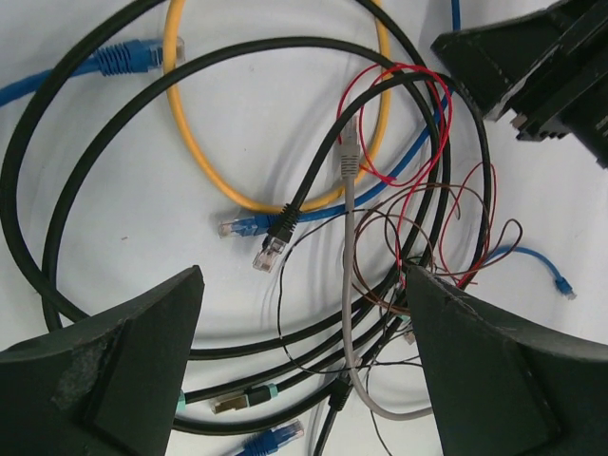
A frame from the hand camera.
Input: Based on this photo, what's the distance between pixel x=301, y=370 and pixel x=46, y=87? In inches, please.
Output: 9
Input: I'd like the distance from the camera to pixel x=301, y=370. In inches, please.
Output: 10
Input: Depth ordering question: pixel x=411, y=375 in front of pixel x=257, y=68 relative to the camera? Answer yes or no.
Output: no
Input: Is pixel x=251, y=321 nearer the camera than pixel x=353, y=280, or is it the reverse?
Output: pixel x=251, y=321
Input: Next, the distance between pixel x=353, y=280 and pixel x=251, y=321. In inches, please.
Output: 3
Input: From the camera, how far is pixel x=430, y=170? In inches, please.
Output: 12
